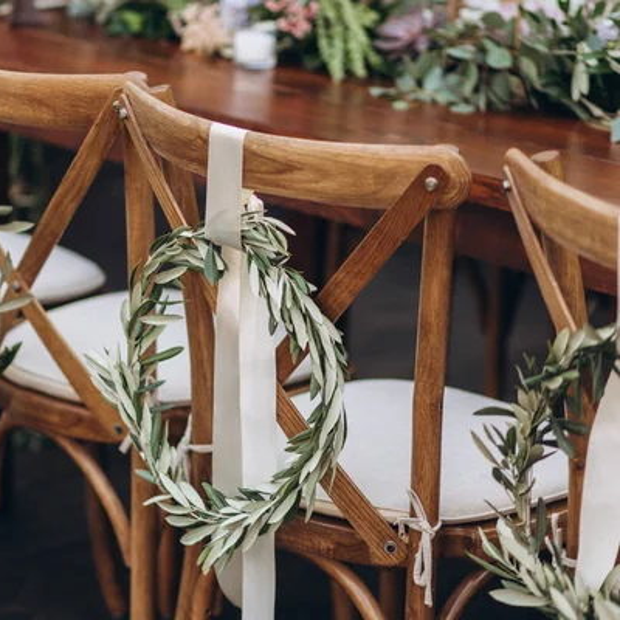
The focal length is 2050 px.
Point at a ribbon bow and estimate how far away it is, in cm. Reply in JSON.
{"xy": [423, 546], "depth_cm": 235.9}
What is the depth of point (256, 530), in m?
2.35
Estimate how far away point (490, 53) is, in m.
3.00
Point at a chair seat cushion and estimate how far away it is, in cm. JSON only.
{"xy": [98, 338], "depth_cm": 288.1}
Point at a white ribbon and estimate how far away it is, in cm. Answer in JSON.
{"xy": [242, 374], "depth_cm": 234.7}
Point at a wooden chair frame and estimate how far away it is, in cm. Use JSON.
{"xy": [560, 264], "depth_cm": 215.4}
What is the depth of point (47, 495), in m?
3.85
